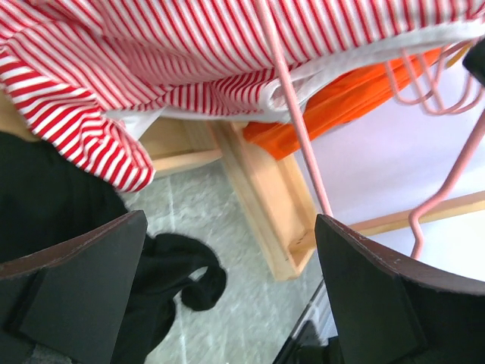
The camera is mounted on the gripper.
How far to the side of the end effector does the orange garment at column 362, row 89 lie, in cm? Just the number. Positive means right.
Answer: +15.8
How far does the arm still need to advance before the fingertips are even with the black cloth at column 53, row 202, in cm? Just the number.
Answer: 7.2
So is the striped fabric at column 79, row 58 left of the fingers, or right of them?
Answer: left
